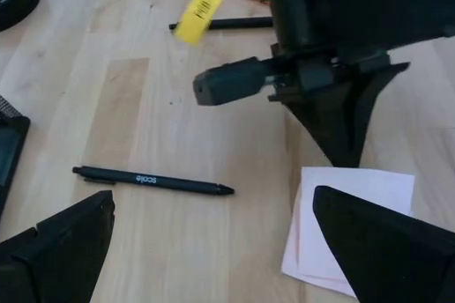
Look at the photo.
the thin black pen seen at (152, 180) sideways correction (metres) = 0.04 to the left
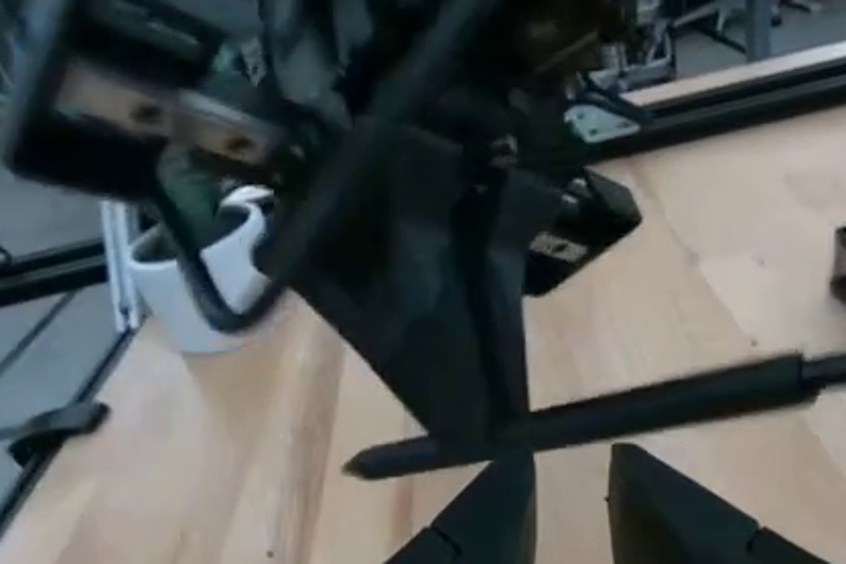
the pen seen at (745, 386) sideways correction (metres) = 0.03 to the right
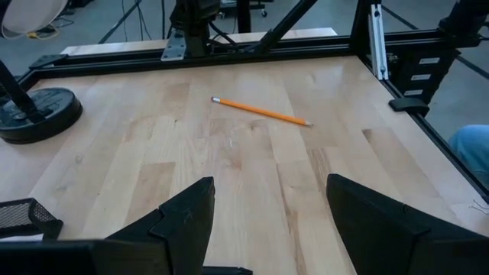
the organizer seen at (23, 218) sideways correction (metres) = 0.25 to the left
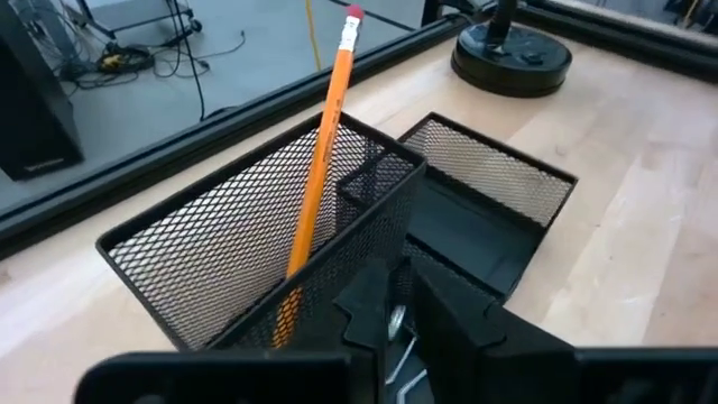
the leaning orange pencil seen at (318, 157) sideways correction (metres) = 0.03 to the left
